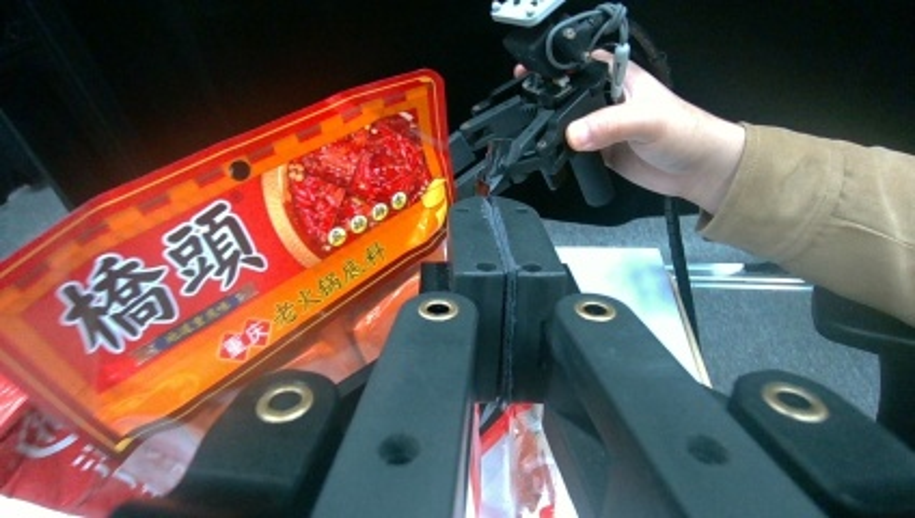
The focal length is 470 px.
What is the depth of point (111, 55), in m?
1.14
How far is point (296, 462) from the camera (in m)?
0.05
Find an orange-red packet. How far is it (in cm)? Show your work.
Position in the image: (199, 266)
Edges: (184, 161), (290, 342)
Span in the image = √((290 − 184)² + (342 − 161)²) = 210 px
True span ≈ 8.4 cm
Depth = focal length × true span ÷ span in the image = 470 × 8.4 ÷ 210 = 18.8 cm
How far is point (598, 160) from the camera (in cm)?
35.5
